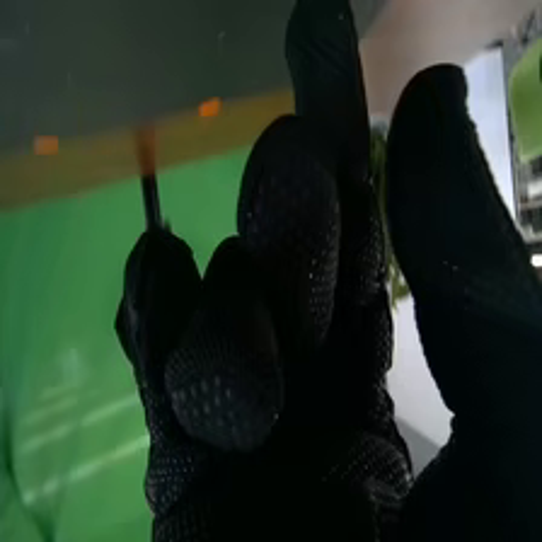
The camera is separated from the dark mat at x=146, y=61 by 199 mm.
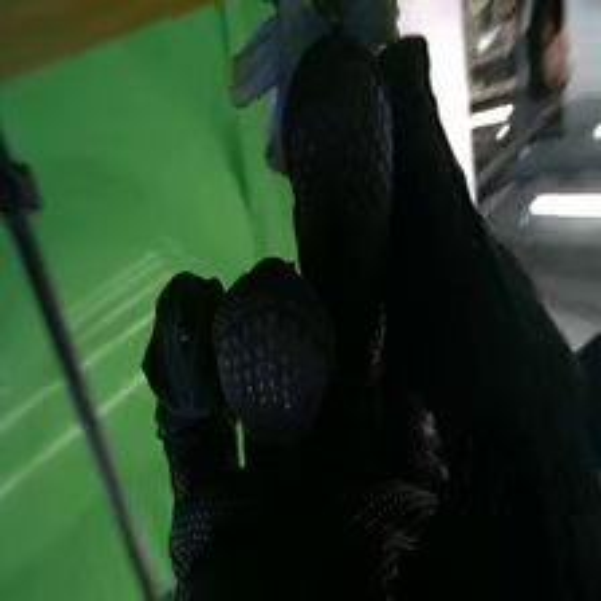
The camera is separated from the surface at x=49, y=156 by 951 mm.
